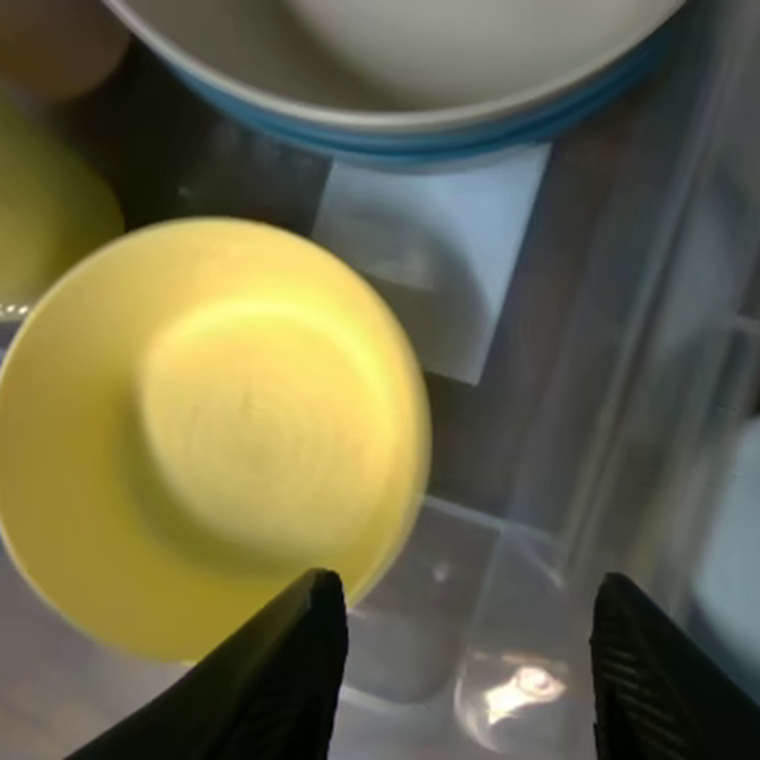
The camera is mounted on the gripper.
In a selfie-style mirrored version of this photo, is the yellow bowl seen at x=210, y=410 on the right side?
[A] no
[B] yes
B

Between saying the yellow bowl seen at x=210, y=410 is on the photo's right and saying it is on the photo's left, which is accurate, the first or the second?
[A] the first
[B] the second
B

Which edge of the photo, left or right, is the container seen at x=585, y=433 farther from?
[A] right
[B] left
B

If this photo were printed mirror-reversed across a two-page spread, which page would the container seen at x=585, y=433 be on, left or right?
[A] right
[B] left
B

